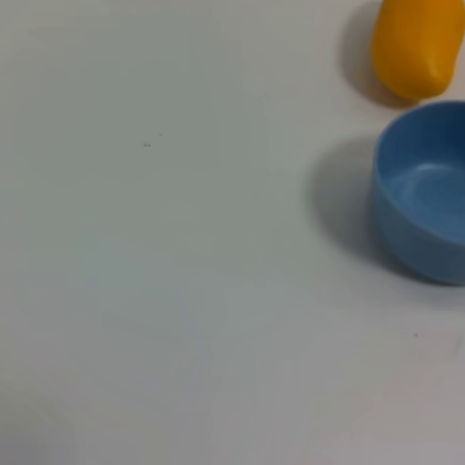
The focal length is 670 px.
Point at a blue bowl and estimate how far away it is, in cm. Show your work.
Pixel: (452, 189)
Opposite edges: (446, 101), (446, 283)
Size in pixels = 283 - 101 = 182 px
True size ≈ 11.6 cm
Distance = focal length × true size / size in pixels = 670 × 11.6 / 182 = 42.7 cm
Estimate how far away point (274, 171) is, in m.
0.475
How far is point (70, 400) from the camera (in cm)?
37.9
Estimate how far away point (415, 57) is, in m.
0.472
